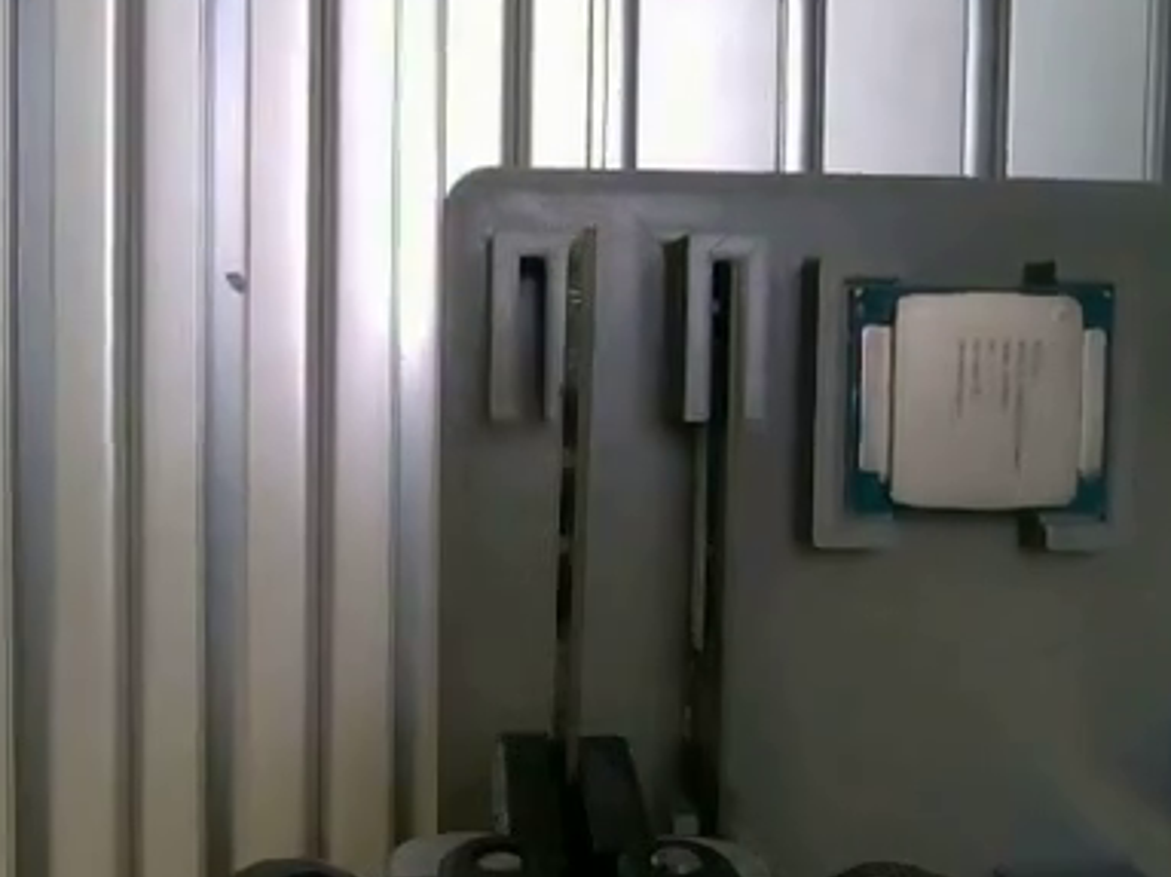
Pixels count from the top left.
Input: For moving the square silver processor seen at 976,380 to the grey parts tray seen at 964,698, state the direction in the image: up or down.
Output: Down.
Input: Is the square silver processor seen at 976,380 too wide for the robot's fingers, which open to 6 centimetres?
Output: No.
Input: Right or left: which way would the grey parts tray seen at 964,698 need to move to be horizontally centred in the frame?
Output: Left.
